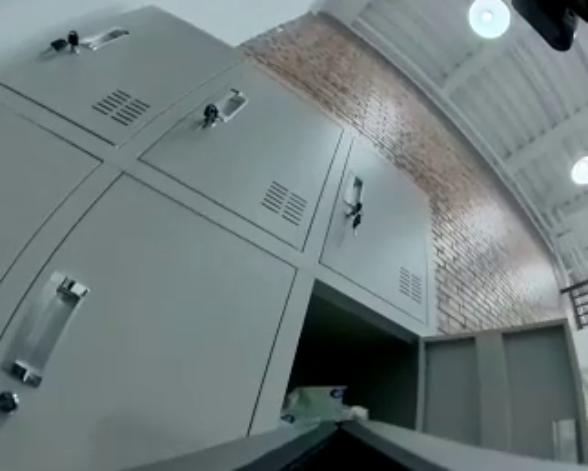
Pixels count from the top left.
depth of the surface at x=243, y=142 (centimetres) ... 46
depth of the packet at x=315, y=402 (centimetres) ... 38
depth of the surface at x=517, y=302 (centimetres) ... 182
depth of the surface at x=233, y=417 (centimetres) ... 24
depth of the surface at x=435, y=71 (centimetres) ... 339
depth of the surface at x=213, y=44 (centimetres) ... 59
